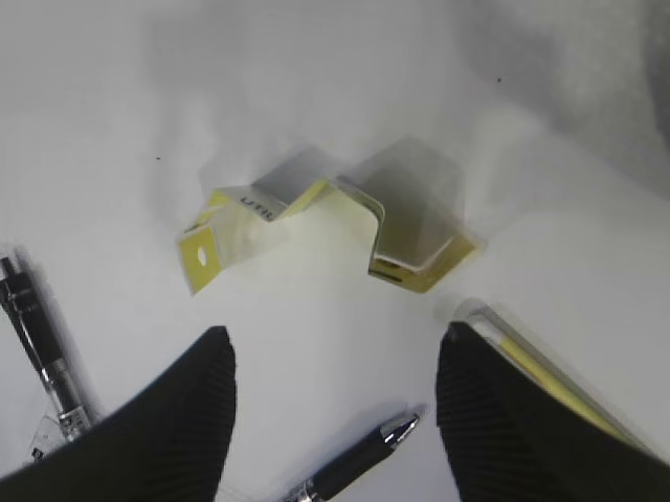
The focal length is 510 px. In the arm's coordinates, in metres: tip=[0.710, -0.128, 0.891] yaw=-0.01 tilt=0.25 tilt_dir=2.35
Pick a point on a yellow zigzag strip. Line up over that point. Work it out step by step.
Yellow zigzag strip: at (410, 276)
Going straight down, the gripper lands at: (368, 236)
Error right in the picture ≈ 0.018 m
Error up in the picture ≈ -0.010 m
Picture right, in the arm's axes = (cos(yaw), sin(yaw)) = (cos(-0.01), sin(-0.01)) = (1.000, -0.010)
Picture up, in the arm's axes = (-sin(yaw), cos(yaw)) = (0.010, 1.000)
Move = error right * picture right + error up * picture up = 0.018 * (1.000, -0.010) + (-0.010) * (0.010, 1.000) = (0.018, -0.010) m
New position = tip + move = (0.710, -0.128) + (0.018, -0.010) = (0.728, -0.138) m
Distance to move = sqrt(0.018^2 + (-0.010)^2) = 0.021 m
Lined up to begin with (within 0.02 m)? 0.021 >= 0.02, so no
